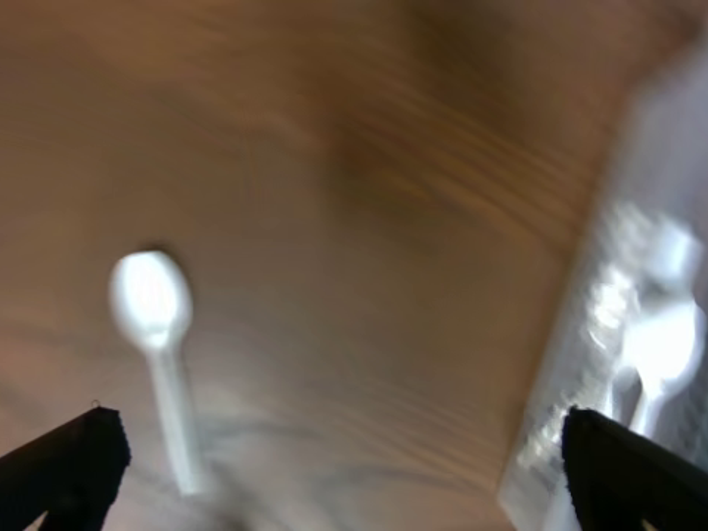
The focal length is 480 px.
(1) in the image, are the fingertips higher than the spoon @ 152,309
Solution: no
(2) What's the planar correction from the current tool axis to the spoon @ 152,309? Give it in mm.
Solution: 131 millimetres to the left; 100 millimetres down
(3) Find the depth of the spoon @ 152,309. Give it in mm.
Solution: about 330 millimetres
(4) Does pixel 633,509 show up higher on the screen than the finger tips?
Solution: no
